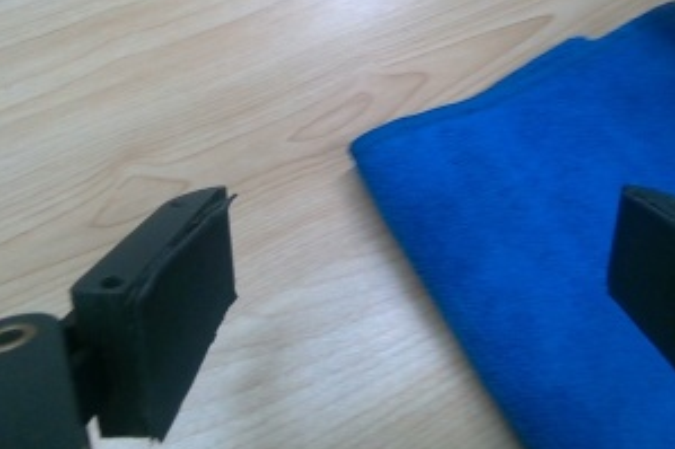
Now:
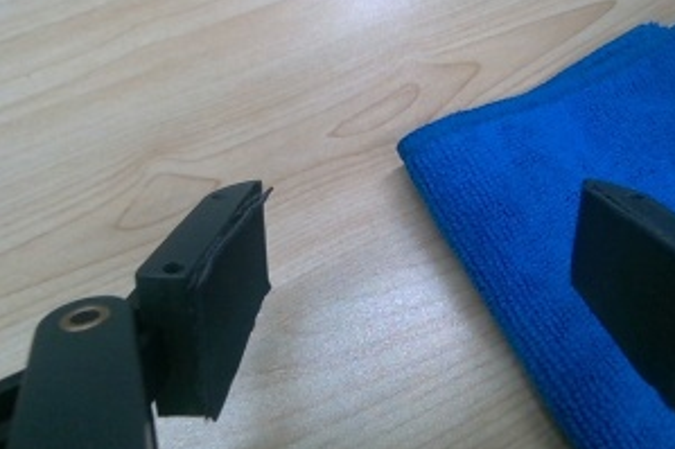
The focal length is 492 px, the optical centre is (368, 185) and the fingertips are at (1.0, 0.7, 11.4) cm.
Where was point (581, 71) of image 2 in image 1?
[516, 79]
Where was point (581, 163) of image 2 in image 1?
[513, 162]
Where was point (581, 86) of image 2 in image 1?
[515, 93]
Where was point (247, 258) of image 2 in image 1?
[204, 267]
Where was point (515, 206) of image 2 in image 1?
[451, 200]
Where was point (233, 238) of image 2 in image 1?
[185, 248]
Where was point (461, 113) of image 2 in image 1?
[405, 119]
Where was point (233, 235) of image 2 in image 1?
[185, 245]
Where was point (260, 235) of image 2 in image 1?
[222, 239]
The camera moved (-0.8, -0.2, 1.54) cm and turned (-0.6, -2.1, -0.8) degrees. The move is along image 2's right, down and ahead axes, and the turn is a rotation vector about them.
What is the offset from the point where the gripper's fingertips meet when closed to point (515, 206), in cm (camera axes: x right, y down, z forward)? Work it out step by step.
Match in image 1: (451, 200)
Lens distortion: small
With the camera's turn undone = (451, 200) rotated by (0.6, 2.1, 0.8) degrees = (469, 196)
Disparity in x = 469 - 515 = -46 px
Pixels from centre = 469 - 368 = 101 px
Depth = (focal length * move right - pixels from centre * move ahead) / disparity = (492 * (-0.8) - 101 * 1.54) / (-46) = (-393.6 - 155.54) / (-46) = -549.14 / (-46) = 11.9 cm
Right of the camera = (x - centre x) * depth / focal length = (515 - 368) * 11.9 / 492 = 3.6 cm
Down from the camera = (y - centre y) * depth / focal length = (206 - 185) * 11.9 / 492 = 0.5 cm
From the fingertips = (right, down, depth) - fingertips = (3.6, 0.5, 11.9) - (1.0, 0.7, 11.4) = (2.6, -0.2, 0.5) cm
If I closed now, would that point be between the fingertips? maybe
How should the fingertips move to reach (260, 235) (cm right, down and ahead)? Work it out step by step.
Match in image 1: (222, 239)
Lens distortion: small
With the camera's turn undone = (222, 239) rotated by (0.6, 2.1, 0.8) degrees = (241, 231)
Disparity in x = 241 - 260 = -19 px
Pixels from centre = 241 - 368 = -127 px
Depth = (focal length * move right - pixels from centre * move ahead) / disparity = (492 * (-0.8) - (-127) * 1.54) / (-19) = (-393.6 - (-195.58)) / (-19) = -198.02 / (-19) = 10.4 cm
Right of the camera = (x - centre x) * depth / focal length = (260 - 368) * 10.4 / 492 = -2.3 cm
Down from the camera = (y - centre y) * depth / focal length = (235 - 185) * 10.4 / 492 = 1.1 cm
From the fingertips = (right, down, depth) - fingertips = (-2.3, 1.1, 10.4) - (1.0, 0.7, 11.4) = (-3.3, 0.4, -1.0) cm
If I closed now, would that point be between the fingertips? maybe
